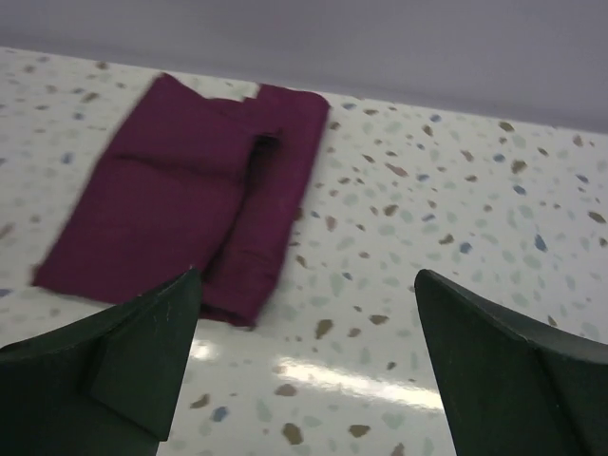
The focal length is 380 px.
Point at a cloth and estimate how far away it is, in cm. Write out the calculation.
Pixel: (199, 180)
Edges: (96, 165), (290, 225)
Size in the image = √((290 - 96)² + (225 - 165)²) = 203 px
Real size ≈ 24.3 cm
Distance = focal length × real size / size in the image = 380 × 24.3 / 203 = 45.5 cm
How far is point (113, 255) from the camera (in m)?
0.392
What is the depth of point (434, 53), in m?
0.471
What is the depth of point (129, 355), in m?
0.091
